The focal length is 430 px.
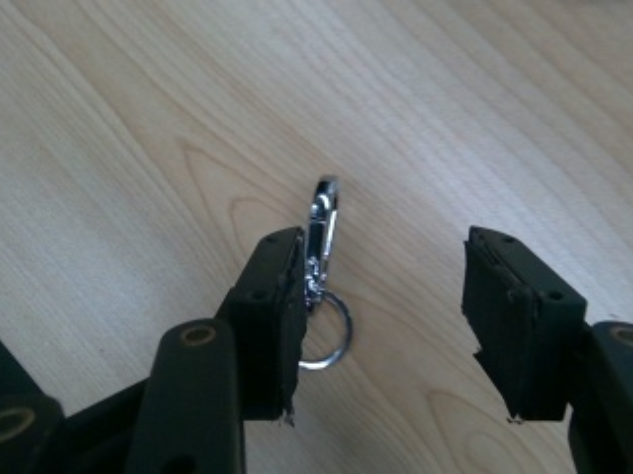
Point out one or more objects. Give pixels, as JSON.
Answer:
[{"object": "keyring clip", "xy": [323, 232]}]

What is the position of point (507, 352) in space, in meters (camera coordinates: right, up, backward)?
(0.036, -0.022, -0.078)

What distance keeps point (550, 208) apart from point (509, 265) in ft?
0.275

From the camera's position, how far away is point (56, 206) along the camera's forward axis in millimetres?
170

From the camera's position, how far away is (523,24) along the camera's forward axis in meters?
0.155

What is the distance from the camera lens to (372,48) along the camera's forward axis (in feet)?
0.527

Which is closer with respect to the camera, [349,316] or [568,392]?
[568,392]

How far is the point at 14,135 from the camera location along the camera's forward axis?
175mm

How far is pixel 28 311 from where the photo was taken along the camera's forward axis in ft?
0.550

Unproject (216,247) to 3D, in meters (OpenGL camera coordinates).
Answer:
(-0.036, -0.004, -0.161)

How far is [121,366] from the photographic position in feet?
0.531

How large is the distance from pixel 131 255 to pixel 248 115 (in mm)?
68

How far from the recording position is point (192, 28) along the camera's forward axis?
0.170 metres

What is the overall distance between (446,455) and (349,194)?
98mm

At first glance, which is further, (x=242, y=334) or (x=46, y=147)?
(x=46, y=147)

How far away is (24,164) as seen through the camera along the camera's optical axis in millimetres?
173

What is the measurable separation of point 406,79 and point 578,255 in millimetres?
90

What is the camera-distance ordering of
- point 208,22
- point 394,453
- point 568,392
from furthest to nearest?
point 208,22
point 394,453
point 568,392
